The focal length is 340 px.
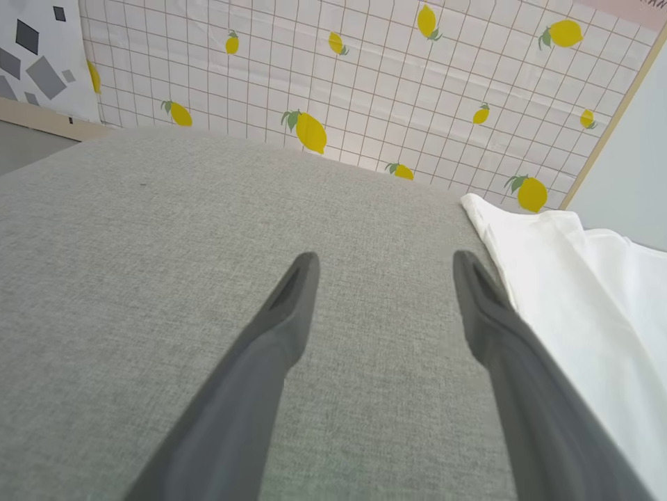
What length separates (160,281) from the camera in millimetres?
187

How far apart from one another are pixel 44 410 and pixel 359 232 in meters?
0.183

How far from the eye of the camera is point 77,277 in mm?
184

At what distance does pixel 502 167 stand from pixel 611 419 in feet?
2.507

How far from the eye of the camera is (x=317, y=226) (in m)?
0.243

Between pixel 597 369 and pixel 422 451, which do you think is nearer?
pixel 422 451

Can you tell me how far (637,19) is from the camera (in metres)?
0.569

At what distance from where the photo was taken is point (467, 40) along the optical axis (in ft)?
2.169

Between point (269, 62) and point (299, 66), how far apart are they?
71 mm

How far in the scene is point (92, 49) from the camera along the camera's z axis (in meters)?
0.852

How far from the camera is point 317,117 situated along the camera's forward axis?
830 millimetres

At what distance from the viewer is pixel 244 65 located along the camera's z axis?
796 mm

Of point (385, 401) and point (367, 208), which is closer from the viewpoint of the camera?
point (385, 401)

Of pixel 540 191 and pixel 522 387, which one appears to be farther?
pixel 540 191

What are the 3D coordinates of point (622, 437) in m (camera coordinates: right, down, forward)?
(0.136, 0.089, 0.143)

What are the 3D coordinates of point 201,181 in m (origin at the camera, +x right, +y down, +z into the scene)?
(-0.102, -0.054, 0.275)

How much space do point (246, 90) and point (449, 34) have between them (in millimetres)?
485

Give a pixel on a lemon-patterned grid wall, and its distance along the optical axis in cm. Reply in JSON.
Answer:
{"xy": [359, 77], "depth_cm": 75.3}
